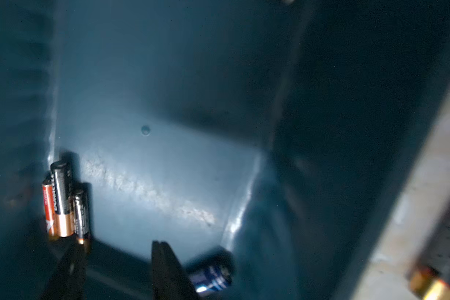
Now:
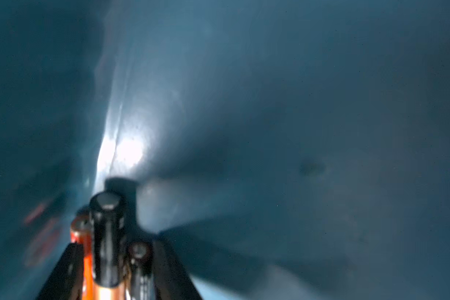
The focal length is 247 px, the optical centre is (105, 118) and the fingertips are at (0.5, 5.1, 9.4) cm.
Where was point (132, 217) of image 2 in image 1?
[75, 173]
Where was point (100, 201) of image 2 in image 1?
[55, 164]
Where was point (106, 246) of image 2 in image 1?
[61, 187]
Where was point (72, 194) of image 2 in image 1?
[39, 164]
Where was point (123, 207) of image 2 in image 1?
[69, 165]
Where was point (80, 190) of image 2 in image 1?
[44, 162]
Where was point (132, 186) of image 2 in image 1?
[71, 155]
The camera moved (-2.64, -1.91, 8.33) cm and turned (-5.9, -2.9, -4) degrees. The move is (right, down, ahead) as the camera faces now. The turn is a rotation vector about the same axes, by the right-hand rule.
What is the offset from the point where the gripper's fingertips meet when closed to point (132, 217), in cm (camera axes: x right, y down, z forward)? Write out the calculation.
Match in image 1: (75, 173)
Lens distortion: small
Corrected for the turn = (75, 173) rotated by (5.9, 2.9, 4) degrees = (85, 145)
Disparity in y = 145 - 217 = -72 px
Pixels from centre = 145 - 118 = 27 px
Depth = (focal length * move down - pixels from centre * move ahead) / disparity = (247 * (-1.91) - 27 * 8.33) / (-72) = (-471.77 - 224.91) / (-72) = -696.68 / (-72) = 9.7 cm
Right of the camera ≈ 1.1 cm
Down from the camera ≈ 3.7 cm
Offset = (right, down, depth) - fingertips = (1.1, 3.7, 9.7) - (0.5, 5.1, 9.4) = (0.6, -1.4, 0.3) cm
If I closed now, would that point be between the fingertips? maybe
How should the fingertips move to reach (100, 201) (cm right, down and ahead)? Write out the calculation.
Match in image 1: (55, 164)
Lens distortion: small
Corrected for the turn = (55, 164) rotated by (5.9, 2.9, 4) degrees = (66, 135)
Disparity in y = 135 - 201 = -66 px
Pixels from centre = 135 - 118 = 17 px
Depth = (focal length * move down - pixels from centre * move ahead) / disparity = (247 * (-1.91) - 17 * 8.33) / (-66) = (-471.77 - 141.61) / (-66) = -613.38 / (-66) = 9.3 cm
Right of the camera ≈ -0.2 cm
Down from the camera ≈ 2.9 cm
Offset = (right, down, depth) - fingertips = (-0.2, 2.9, 9.3) - (0.5, 5.1, 9.4) = (-0.7, -2.2, -0.1) cm
If I closed now, would that point be between the fingertips? no
